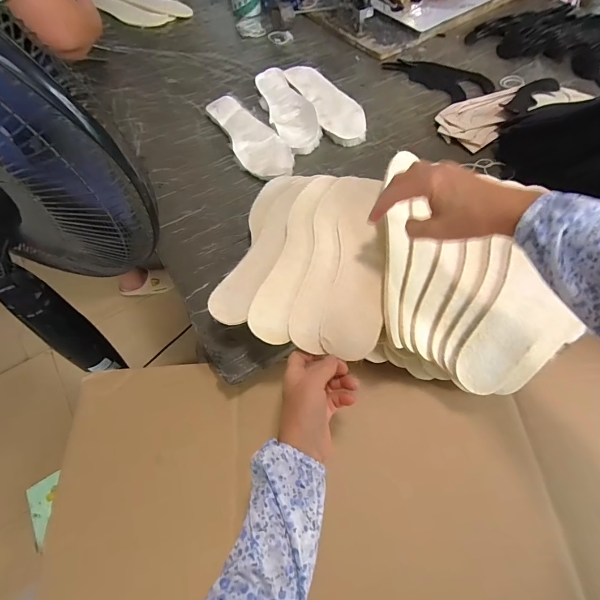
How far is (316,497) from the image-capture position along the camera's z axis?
0.976ft

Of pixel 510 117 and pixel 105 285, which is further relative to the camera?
pixel 105 285

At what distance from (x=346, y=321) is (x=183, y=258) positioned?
0.279 meters

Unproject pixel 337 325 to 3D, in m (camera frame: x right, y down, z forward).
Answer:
(0.042, 0.029, 0.397)

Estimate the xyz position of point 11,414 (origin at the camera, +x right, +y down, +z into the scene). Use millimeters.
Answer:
(-1065, 421, 1306)

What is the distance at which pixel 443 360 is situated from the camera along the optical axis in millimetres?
414

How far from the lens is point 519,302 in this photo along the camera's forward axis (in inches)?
16.92

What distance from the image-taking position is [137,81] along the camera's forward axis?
2.602 feet

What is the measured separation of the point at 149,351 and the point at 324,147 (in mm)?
1094

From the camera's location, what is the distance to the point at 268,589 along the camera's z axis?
0.822 feet

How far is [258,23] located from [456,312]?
0.933 m

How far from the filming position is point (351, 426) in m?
0.499

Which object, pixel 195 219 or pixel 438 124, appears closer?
pixel 195 219

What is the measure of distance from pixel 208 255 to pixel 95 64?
25.57 inches

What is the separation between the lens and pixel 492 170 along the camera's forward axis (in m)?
0.614

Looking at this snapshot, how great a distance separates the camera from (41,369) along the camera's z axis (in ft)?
4.632

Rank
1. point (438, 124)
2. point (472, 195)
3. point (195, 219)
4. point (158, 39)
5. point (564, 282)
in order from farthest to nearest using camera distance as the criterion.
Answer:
point (158, 39)
point (438, 124)
point (195, 219)
point (472, 195)
point (564, 282)

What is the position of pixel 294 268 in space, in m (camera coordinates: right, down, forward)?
(-0.007, -0.039, 0.429)

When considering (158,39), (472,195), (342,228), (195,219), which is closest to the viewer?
(472,195)

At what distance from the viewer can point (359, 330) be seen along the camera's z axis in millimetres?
390

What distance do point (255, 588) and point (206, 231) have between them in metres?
0.465

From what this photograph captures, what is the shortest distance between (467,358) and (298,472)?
9.49 inches

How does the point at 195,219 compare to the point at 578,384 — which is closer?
the point at 578,384
